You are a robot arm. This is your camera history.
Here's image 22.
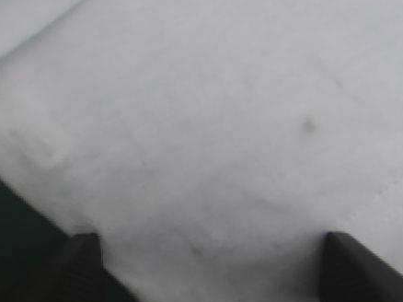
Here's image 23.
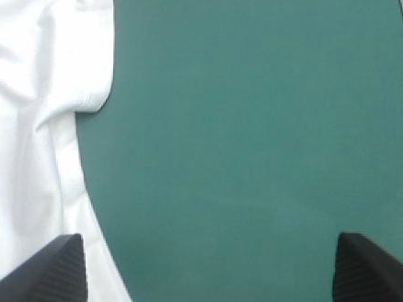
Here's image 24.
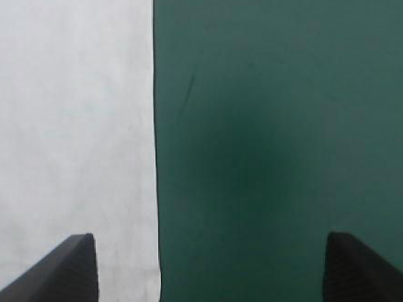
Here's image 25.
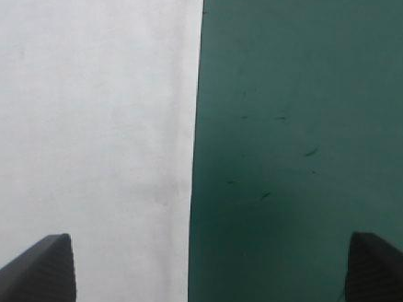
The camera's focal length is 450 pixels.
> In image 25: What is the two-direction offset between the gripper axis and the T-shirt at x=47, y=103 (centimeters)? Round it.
8 cm left / 1 cm up.
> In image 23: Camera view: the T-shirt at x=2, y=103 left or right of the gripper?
Left.
